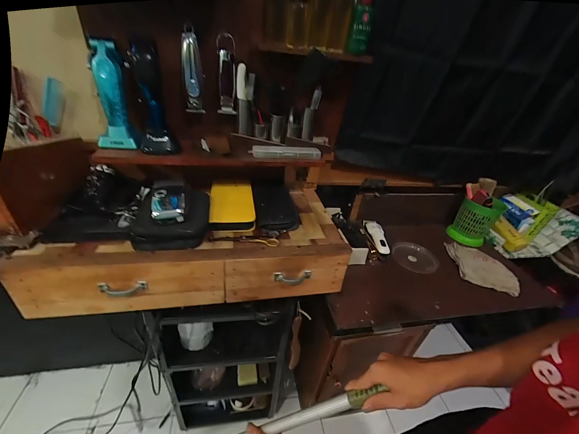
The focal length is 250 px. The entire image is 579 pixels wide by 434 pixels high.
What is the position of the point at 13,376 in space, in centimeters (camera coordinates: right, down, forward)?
(-117.5, 67.9, 106.3)

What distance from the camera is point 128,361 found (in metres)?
1.146

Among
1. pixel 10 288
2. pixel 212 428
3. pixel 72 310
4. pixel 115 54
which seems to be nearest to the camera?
pixel 10 288

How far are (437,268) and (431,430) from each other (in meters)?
0.395

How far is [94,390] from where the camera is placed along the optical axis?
104.6cm

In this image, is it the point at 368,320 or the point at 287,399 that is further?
the point at 287,399

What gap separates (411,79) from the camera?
56.1cm

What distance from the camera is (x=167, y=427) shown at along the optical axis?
3.180 ft

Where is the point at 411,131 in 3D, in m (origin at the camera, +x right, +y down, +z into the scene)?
(0.333, -0.233, 0.680)

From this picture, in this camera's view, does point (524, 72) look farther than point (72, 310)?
Yes

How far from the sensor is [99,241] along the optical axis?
444mm

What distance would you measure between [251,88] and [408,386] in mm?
620

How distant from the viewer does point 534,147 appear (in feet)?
2.597

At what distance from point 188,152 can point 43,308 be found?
1.243 ft

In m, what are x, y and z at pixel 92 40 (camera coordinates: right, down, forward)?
(-0.373, -0.335, 0.473)

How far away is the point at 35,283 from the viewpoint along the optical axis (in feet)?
1.298

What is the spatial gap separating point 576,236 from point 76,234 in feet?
4.898

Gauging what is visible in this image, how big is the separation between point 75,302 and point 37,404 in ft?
3.380

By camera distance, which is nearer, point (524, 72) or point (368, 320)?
point (368, 320)

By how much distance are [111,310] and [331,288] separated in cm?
42.1

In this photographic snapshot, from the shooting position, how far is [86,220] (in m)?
0.490

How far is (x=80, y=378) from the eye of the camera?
3.531ft

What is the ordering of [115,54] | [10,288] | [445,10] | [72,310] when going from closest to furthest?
1. [10,288]
2. [72,310]
3. [115,54]
4. [445,10]
